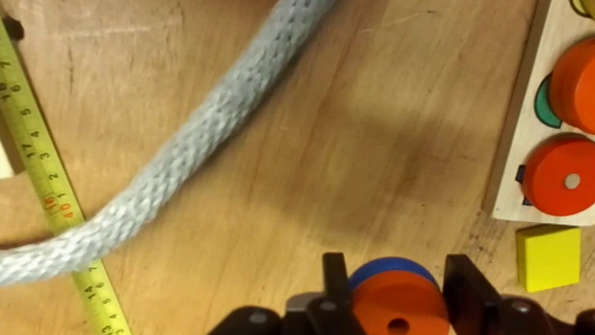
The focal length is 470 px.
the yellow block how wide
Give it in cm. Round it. 3
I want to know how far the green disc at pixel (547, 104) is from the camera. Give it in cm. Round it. 21
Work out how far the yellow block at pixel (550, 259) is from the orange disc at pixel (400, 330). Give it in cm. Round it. 12
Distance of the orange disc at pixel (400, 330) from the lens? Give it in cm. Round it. 16
